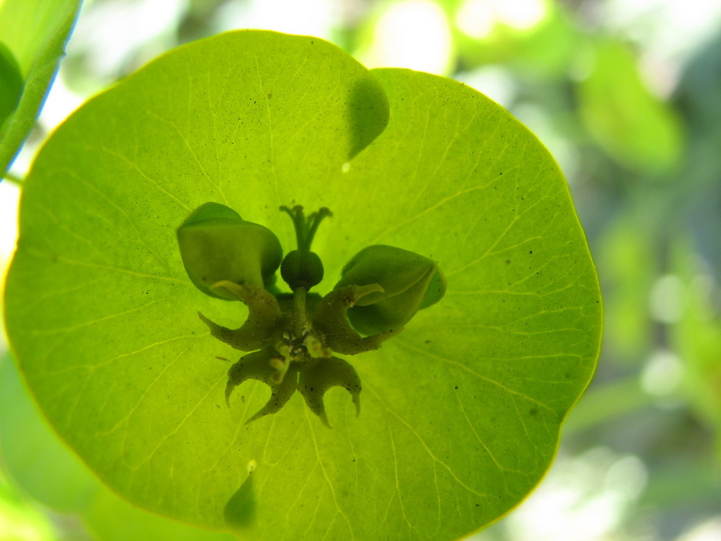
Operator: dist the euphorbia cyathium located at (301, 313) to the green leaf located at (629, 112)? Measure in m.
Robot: 0.064 m
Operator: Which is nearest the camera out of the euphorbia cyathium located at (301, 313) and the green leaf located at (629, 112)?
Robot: the euphorbia cyathium
